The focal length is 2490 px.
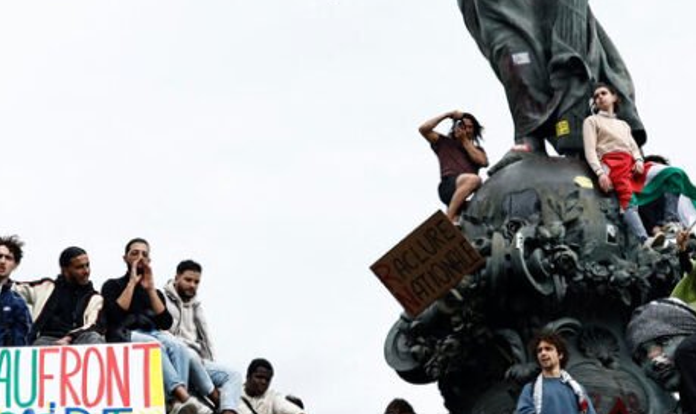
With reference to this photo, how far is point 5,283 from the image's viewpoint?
16616 millimetres

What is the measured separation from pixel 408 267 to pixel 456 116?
2401 millimetres

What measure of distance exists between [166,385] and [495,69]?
155 inches

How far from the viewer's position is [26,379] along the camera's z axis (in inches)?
610

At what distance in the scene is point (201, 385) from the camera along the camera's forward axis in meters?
16.8

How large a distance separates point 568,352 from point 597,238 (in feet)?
2.82

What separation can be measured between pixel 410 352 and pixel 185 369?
1816mm

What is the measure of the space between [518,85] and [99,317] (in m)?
3.81

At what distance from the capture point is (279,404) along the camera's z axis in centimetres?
1741

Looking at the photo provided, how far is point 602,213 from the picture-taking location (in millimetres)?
17437

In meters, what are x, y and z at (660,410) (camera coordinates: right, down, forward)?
(2.09, 1.36, 16.70)

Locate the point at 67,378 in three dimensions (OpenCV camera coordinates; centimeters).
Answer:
(-174, 106, 1550)

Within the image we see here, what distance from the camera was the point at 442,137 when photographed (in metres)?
18.5

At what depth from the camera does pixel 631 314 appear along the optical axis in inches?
675

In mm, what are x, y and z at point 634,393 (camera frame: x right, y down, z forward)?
(1927, 1255, 16778)

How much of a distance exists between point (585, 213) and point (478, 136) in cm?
161

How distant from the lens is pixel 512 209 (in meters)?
17.5

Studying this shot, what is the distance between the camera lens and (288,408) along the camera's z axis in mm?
17379
